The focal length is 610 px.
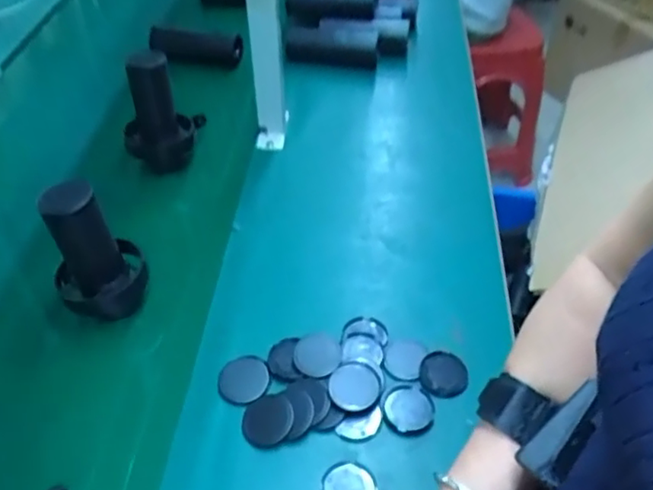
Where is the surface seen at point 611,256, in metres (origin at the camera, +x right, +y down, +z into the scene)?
(0.182, 0.008, 0.392)

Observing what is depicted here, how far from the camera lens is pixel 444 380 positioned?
0.639 metres

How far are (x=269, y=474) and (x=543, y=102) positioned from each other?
73.43 inches

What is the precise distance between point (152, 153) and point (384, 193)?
1.119 ft

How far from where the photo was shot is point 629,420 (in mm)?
218

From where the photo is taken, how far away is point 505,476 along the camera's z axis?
38.6cm

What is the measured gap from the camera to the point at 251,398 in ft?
2.050

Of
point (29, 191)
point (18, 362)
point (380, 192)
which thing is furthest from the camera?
point (18, 362)

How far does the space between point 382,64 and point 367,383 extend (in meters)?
0.768

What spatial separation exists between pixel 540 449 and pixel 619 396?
5.87 inches

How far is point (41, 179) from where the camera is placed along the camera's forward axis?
1.111 meters

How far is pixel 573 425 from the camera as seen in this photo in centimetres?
35.9

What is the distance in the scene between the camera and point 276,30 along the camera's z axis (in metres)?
1.074

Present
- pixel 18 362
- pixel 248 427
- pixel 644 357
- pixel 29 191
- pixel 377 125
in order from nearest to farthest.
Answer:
pixel 644 357 → pixel 248 427 → pixel 377 125 → pixel 29 191 → pixel 18 362

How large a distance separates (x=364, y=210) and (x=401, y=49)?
2.066 feet

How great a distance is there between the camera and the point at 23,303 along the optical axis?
1.376 meters

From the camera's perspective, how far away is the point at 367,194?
2.822 feet

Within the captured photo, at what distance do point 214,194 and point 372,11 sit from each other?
0.532 metres

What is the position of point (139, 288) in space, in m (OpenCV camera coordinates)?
(-0.217, 0.051, 0.712)

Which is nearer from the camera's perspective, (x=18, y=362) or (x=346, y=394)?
(x=346, y=394)

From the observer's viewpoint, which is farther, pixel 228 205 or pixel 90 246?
pixel 228 205

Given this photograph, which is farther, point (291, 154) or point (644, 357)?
point (291, 154)

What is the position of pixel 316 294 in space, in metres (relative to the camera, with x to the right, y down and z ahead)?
(-0.012, 0.060, 0.731)
